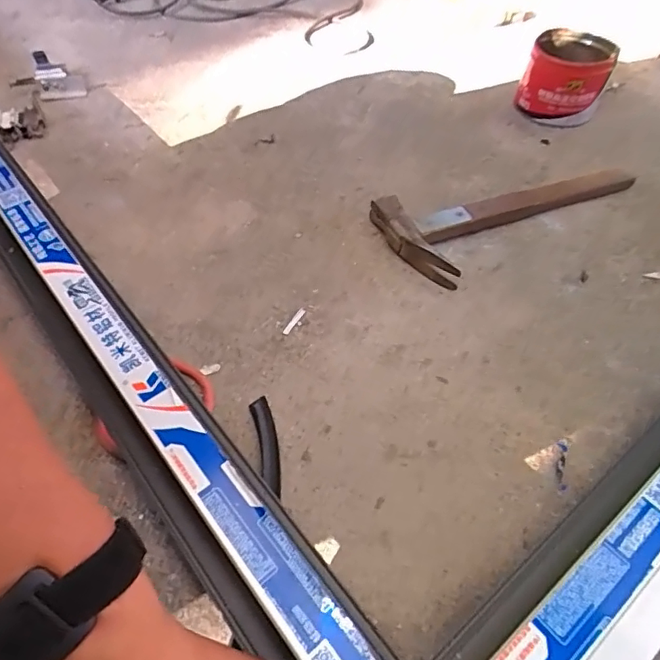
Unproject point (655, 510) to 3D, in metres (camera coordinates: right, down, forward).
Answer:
(0.185, 0.103, 0.305)

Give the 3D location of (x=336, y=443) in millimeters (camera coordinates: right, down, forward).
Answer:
(5, 96, 447)

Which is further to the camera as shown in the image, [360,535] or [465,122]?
[465,122]

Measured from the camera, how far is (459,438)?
0.449m

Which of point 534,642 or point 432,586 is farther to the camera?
point 432,586

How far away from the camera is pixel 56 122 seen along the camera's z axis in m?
0.806

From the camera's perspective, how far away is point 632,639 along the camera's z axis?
10.55 inches

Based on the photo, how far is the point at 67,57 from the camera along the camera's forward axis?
94.0cm

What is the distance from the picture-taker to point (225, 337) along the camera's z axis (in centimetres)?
52.2

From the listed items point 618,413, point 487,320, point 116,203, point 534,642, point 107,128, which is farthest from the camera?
point 107,128

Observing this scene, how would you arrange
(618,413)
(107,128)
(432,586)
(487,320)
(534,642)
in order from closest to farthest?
(534,642), (432,586), (618,413), (487,320), (107,128)

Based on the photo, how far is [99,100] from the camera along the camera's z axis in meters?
0.862

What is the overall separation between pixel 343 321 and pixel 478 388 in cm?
14.6

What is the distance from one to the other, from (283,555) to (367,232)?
0.425 m

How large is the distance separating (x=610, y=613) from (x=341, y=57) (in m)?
1.122

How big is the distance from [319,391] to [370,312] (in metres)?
0.108

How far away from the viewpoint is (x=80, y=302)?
0.406 m

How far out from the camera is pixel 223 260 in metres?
0.600

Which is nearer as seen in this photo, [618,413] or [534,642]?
[534,642]

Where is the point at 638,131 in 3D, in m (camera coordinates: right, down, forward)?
(0.412, -0.266, 0.714)

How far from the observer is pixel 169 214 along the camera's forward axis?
64.8 cm

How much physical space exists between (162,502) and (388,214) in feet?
1.302

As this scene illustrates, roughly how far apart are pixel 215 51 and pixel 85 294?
34.48 inches
